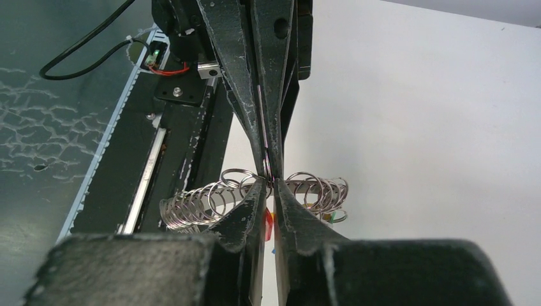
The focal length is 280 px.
Input: From this vantage point, how far off is pixel column 514, row 73? I need it in inches.
Output: about 20 inches
Input: How far from pixel column 232, row 36 is pixel column 413, row 47? I need it in inches.
Output: about 20 inches
Input: What's the distance between pixel column 253, row 114 and pixel column 173, row 94? I need it in inches.
Output: about 12 inches
Input: Compared with pixel column 413, row 47, is pixel column 118, row 191 closer to the camera? Reply YES or NO.
Output: YES
Input: Pick the nearer of pixel column 173, row 94 and pixel column 253, row 114.
Output: pixel column 253, row 114
Input: how far pixel column 118, row 191 from pixel column 514, row 73
I need it in inches.
Output: about 28 inches
